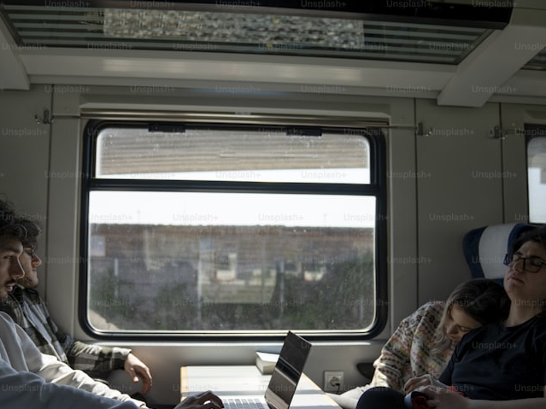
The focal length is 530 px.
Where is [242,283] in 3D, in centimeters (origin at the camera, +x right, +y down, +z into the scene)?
(-19, 47, 314)

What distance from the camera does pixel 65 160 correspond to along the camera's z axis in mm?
2951

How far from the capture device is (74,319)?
289cm

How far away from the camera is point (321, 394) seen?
222cm

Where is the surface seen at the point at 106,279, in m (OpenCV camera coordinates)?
(-0.97, 0.44, 3.02)

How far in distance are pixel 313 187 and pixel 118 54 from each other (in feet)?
4.37

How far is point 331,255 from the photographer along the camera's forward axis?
10.6ft

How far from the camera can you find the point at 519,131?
11.1 ft

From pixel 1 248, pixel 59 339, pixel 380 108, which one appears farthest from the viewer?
pixel 380 108

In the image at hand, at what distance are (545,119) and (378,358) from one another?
5.97 ft

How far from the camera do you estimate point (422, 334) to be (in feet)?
9.04

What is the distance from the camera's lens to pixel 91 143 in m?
3.05

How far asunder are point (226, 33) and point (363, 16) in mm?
649

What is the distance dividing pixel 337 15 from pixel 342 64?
20.9 inches

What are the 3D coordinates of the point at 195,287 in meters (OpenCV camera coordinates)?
(-0.46, 0.49, 3.10)

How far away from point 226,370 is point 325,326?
72cm

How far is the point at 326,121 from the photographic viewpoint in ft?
10.6

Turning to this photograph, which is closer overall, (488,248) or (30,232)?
(30,232)

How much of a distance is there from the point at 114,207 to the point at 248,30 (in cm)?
128

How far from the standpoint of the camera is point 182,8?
223cm

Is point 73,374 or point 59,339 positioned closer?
point 73,374

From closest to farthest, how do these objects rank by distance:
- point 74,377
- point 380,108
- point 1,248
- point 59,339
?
point 1,248 → point 74,377 → point 59,339 → point 380,108

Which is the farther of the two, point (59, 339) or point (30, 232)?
point (59, 339)
